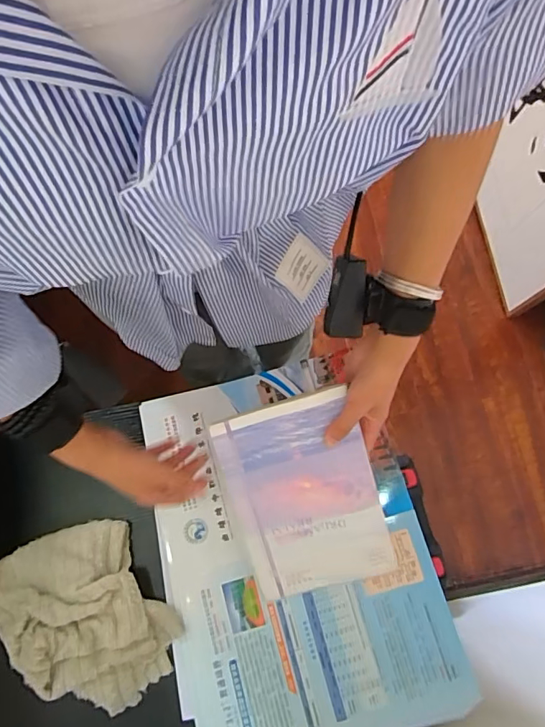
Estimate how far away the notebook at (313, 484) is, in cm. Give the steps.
Edge pixels: (274, 404), (328, 586)
Actual span ~ 18.9 cm
Apparent span = sqrt((328 - 274)**2 + (586 - 404)**2) = 190 px
Focal length ~ 490 px
Depth = focal length * actual span / apparent span = 490 * 18.9 / 190 = 48.7 cm
